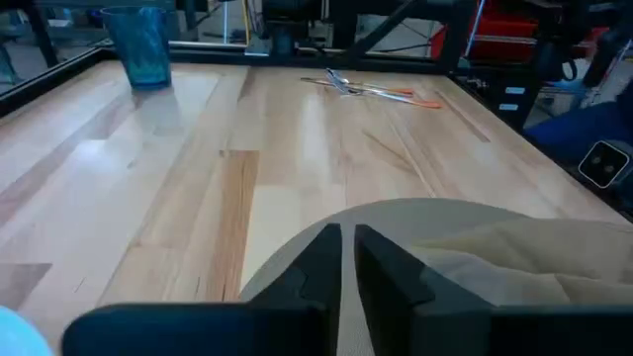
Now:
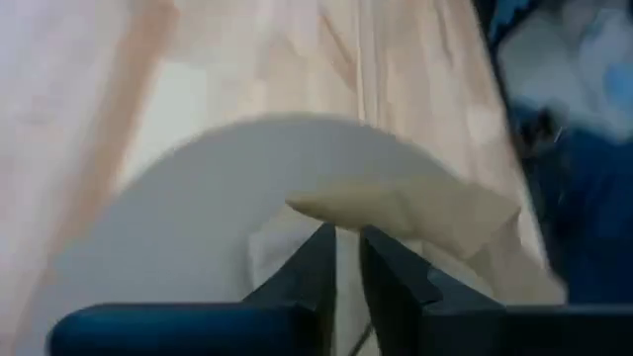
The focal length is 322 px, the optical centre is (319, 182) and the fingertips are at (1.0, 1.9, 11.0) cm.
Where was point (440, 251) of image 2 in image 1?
[577, 281]
